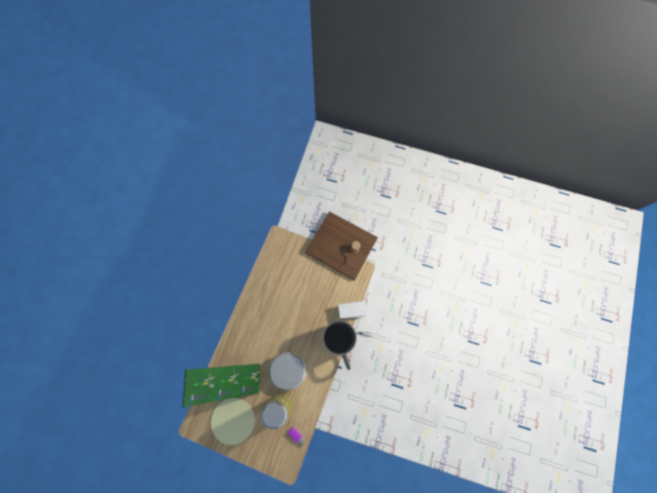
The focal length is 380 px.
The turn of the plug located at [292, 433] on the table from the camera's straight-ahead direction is 49 deg.
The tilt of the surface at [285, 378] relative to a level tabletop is 0 deg.
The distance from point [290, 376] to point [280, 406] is 11.2 centimeters.
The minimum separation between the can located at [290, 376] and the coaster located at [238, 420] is 7.6 centimeters.
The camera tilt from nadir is 14 deg.
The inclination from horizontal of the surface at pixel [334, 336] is 0 deg.
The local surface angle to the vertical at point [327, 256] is 89 deg.
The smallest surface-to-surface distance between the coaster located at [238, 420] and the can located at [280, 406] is 4.0 centimeters.
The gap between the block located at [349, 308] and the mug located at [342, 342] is 0.9 centimeters.
